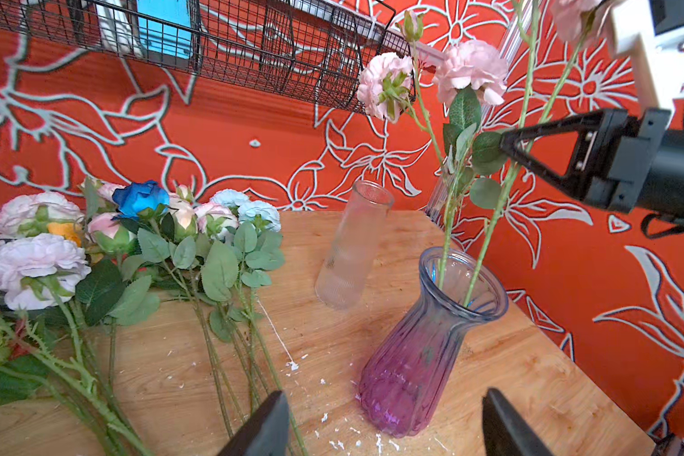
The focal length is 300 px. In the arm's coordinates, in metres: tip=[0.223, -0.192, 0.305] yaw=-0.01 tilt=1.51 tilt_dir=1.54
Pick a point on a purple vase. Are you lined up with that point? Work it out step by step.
Purple vase: pixel (407, 370)
Spot straight below the gripper: below the picture
Offset right in the picture ≈ 0.100 m
Offset up in the picture ≈ 0.169 m
Picture right, in the arm's axes = (cos(yaw), sin(yaw)) = (cos(-0.01), sin(-0.01)) = (1.000, -0.010)
Picture up, in the arm's axes = (-sin(yaw), cos(yaw)) = (0.010, 1.000)
Move = offset right × picture right + offset up × picture up = 0.100 × (1.000, -0.010) + 0.169 × (0.010, 1.000) = (0.102, 0.168) m
New position = tip + move = (0.223, -0.192) + (0.102, 0.168) = (0.325, -0.024) m
Distance to move = √(0.102² + 0.168²) = 0.197 m
Lined up (within 0.02 m)? 0.197 ≥ 0.02, so no
